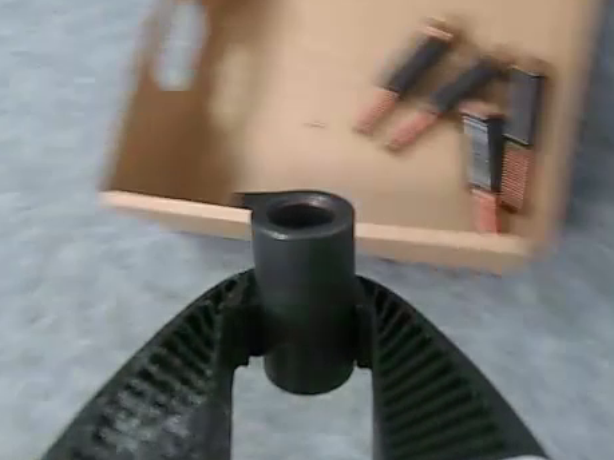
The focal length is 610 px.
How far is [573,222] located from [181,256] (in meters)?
0.20

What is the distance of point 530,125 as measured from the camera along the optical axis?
0.28m

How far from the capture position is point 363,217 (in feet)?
1.02

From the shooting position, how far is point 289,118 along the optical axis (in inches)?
13.31

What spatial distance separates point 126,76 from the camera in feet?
1.24

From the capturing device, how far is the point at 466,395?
0.10 metres

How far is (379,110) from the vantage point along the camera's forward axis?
0.32 m

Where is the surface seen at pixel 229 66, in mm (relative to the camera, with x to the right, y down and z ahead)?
(-45, -96, 357)

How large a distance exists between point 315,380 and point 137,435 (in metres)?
0.05

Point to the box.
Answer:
(171, 114)

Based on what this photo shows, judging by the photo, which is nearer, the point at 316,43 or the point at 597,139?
the point at 597,139

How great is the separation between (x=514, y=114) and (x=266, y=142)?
0.437ft

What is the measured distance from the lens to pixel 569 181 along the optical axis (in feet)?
0.94

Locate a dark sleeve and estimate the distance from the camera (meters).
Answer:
(305,246), 0.113 meters

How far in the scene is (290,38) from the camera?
349 millimetres

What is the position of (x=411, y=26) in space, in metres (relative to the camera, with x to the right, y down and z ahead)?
(0.057, -0.112, 0.327)

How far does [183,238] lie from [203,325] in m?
0.23

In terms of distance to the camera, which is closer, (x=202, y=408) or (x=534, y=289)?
(x=202, y=408)

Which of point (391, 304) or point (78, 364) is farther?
point (78, 364)
